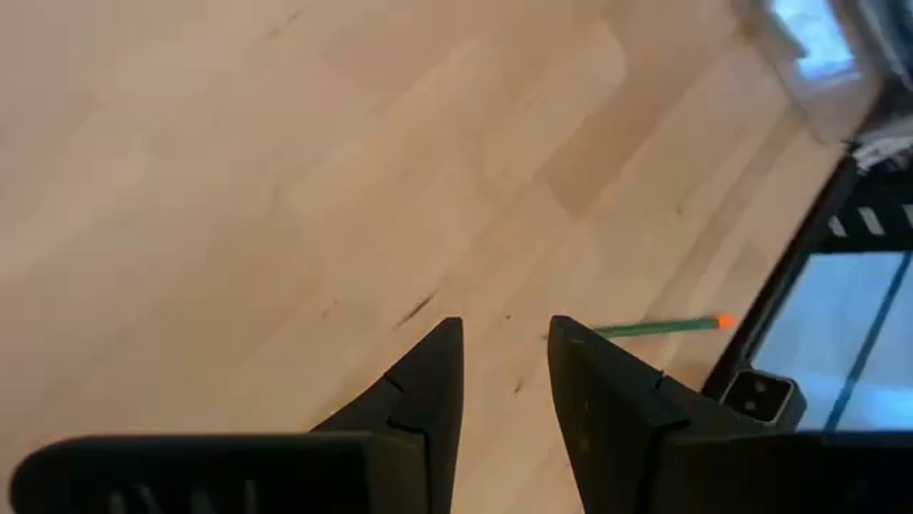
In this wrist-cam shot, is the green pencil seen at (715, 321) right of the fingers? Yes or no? Yes
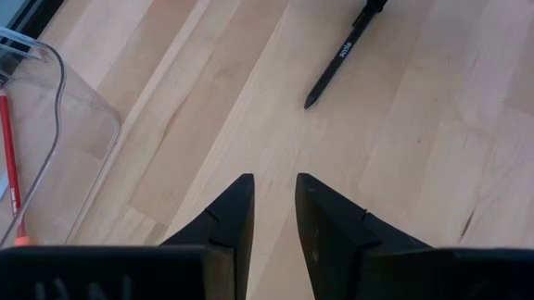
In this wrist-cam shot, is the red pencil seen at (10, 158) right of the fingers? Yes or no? No
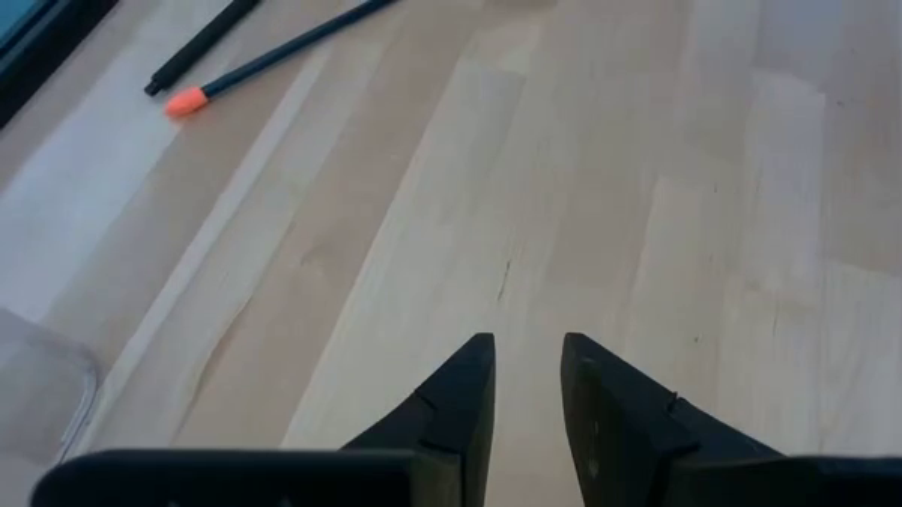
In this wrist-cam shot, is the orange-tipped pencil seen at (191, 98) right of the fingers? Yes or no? No
